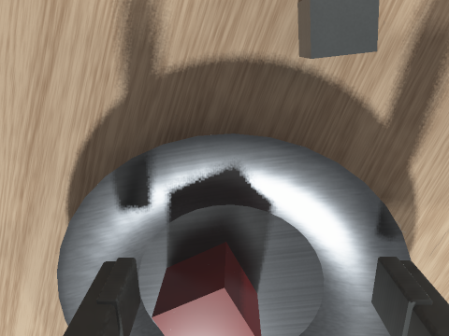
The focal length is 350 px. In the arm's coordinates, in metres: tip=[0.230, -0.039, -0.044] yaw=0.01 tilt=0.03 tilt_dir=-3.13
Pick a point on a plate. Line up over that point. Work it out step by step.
Plate: pixel (264, 219)
Spot straight below the gripper: (251, 247)
Offset right in the picture ≈ 0.005 m
Offset up in the picture ≈ 0.013 m
Picture right, in the arm's axes = (cos(yaw), sin(yaw)) = (cos(0.01), sin(0.01)) = (1.000, 0.010)
Picture up, in the arm's axes = (-sin(yaw), cos(yaw)) = (-0.010, 1.000)
Move = offset right × picture right + offset up × picture up = 0.005 × (1.000, 0.010) + 0.013 × (-0.010, 1.000) = (0.005, 0.013) m
Goal = tip + move = (0.230, -0.039) + (0.005, 0.013) = (0.235, -0.026) m
Length of the move = √(0.005² + 0.013²) = 0.014 m
Lined up already (within 0.02 m)? 0.014 < 0.02, so yes
